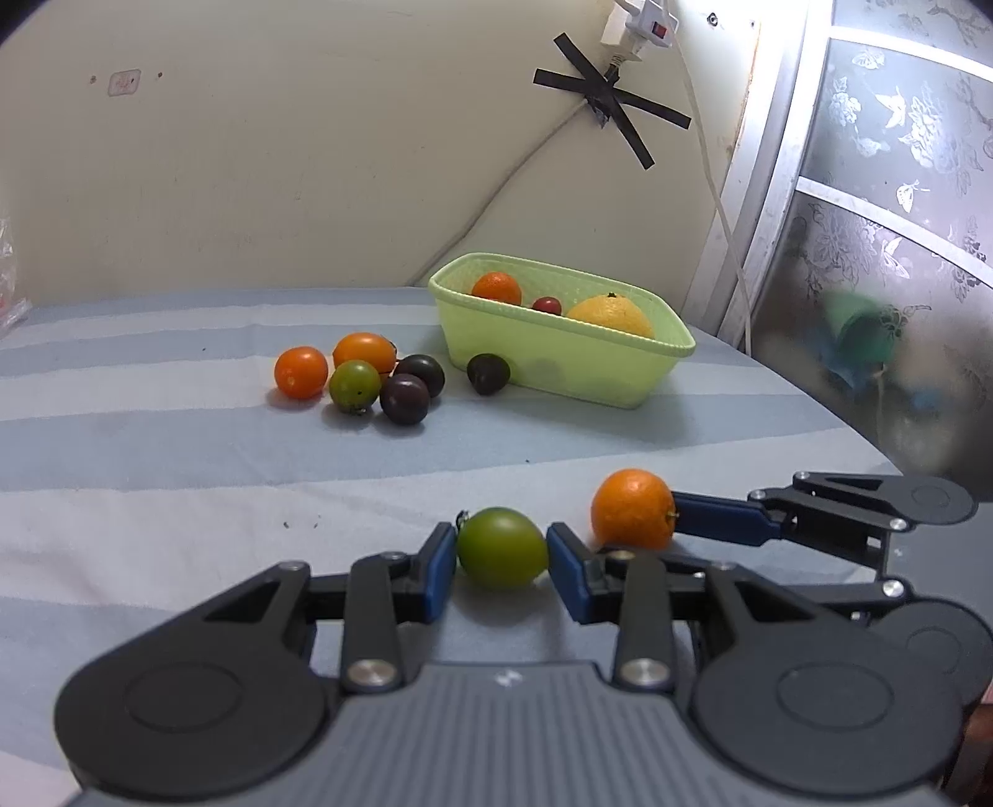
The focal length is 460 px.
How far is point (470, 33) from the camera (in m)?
0.333
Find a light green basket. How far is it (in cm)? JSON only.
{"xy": [553, 354], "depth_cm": 27.2}
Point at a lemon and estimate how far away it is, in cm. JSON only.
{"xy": [615, 312], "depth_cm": 28.1}
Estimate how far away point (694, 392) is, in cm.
35.3
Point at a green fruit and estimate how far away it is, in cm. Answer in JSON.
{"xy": [501, 547], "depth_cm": 14.2}
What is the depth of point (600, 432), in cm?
26.6
